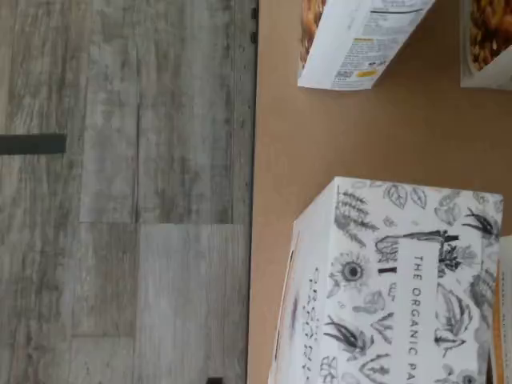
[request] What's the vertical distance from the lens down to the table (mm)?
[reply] 360 mm
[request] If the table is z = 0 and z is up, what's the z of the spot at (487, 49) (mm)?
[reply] 45 mm
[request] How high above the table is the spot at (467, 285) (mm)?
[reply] 187 mm
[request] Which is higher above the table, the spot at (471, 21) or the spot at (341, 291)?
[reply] the spot at (341, 291)
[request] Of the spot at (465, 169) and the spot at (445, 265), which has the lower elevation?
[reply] the spot at (465, 169)
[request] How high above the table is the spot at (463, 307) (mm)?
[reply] 187 mm
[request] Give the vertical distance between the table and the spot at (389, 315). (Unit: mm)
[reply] 187 mm
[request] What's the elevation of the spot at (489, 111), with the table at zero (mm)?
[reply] 0 mm
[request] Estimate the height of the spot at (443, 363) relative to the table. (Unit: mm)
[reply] 189 mm
